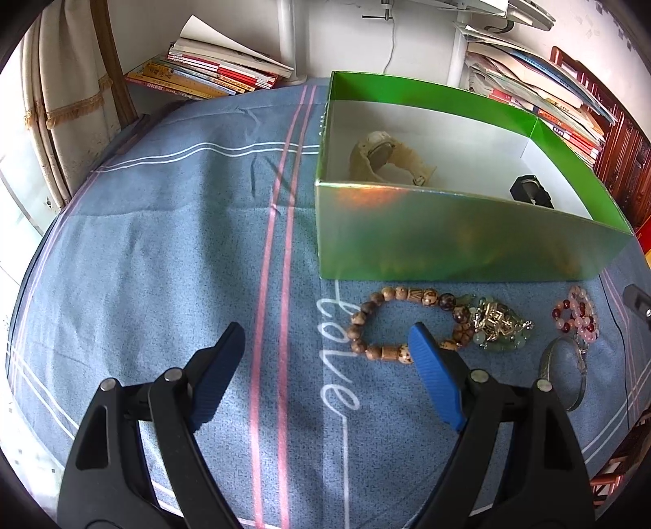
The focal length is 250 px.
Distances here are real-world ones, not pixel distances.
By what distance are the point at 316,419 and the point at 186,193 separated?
0.690 ft

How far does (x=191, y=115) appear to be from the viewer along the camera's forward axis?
1.073 ft

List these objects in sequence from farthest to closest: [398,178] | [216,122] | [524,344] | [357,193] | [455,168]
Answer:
[216,122] → [455,168] → [398,178] → [524,344] → [357,193]

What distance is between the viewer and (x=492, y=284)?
0.15 m

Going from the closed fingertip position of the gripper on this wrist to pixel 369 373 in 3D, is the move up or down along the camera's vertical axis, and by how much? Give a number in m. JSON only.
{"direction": "down", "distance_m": 0.025}

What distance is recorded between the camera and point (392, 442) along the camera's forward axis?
0.10m

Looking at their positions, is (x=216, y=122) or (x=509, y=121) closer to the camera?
(x=509, y=121)

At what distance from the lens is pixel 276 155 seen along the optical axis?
0.23 meters

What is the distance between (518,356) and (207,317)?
19.9 cm

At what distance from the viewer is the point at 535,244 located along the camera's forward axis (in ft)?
0.35

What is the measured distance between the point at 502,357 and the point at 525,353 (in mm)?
22

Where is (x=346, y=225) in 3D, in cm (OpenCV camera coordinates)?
(0.9, -1.4, 10.9)

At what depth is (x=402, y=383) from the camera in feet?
0.38

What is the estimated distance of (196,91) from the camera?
337 millimetres

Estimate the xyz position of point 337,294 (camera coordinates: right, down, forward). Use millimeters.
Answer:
(8, 21, 147)

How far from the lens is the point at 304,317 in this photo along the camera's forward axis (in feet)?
0.46

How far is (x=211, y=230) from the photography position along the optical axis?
174 mm

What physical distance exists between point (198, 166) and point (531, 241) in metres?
0.29

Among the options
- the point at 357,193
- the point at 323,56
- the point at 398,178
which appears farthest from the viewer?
the point at 323,56

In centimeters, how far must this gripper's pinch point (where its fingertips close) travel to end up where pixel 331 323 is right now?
0.7

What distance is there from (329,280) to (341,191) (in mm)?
71

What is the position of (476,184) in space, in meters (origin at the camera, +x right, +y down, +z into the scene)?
(0.149, -0.072, 0.206)

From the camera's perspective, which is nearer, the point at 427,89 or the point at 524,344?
the point at 524,344

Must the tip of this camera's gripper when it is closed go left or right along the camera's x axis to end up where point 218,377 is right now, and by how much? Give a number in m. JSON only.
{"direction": "left", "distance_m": 0.038}

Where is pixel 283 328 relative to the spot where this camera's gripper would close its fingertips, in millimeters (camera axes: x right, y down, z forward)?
(-23, 4, 4)

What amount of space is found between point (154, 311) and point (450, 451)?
0.20 meters

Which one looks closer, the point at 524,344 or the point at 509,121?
the point at 524,344
